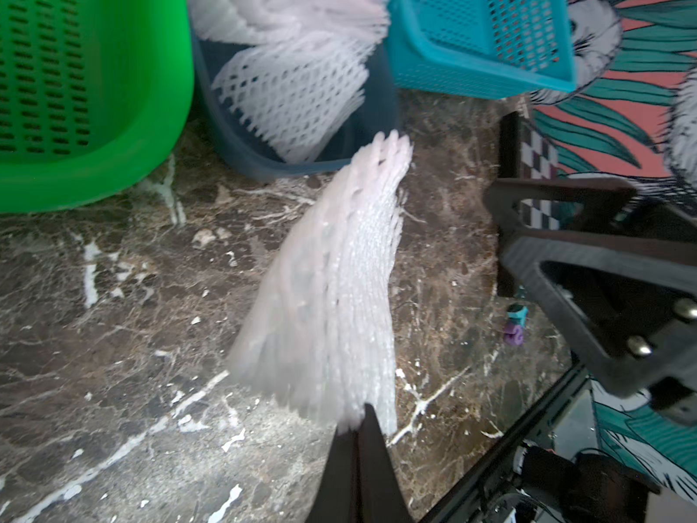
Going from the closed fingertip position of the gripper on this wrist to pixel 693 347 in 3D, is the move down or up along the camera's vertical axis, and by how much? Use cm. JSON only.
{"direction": "up", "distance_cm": 1.8}

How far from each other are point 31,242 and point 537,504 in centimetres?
66.6

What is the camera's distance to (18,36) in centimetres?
17.9

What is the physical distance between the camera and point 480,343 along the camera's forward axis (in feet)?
1.375

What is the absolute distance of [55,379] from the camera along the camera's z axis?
18.6 cm

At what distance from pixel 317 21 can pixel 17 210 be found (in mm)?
182

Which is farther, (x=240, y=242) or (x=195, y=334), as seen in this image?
(x=240, y=242)

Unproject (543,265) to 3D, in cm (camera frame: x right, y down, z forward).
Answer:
(8.6, 0.1, 12.7)

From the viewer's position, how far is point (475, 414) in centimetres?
40.6

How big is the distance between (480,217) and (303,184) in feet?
0.952

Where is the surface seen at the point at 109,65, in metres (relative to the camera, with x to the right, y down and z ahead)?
(-0.159, -0.122, 0.196)

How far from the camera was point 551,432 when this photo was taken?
0.501 m

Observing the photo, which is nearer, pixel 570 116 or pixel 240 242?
pixel 240 242

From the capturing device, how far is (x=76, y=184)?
120 mm

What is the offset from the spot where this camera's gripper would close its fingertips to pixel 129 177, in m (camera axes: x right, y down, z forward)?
(-0.099, -0.083, 0.034)

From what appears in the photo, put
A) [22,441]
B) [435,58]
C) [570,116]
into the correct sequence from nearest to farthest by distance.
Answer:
[22,441], [435,58], [570,116]

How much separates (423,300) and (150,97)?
313mm

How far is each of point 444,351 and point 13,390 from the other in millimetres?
376

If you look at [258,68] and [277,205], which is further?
[277,205]

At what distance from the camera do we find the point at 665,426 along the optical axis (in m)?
0.535

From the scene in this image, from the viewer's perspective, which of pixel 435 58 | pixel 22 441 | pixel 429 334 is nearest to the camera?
pixel 22 441

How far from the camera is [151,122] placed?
135mm

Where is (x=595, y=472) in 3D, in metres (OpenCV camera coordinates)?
(0.305, 0.243, 0.358)

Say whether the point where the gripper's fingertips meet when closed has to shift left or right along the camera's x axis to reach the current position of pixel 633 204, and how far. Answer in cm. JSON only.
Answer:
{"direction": "right", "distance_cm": 16.2}

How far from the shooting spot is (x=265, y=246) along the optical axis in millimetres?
258

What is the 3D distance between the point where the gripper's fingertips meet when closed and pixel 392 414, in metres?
0.021

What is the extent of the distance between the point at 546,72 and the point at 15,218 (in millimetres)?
598
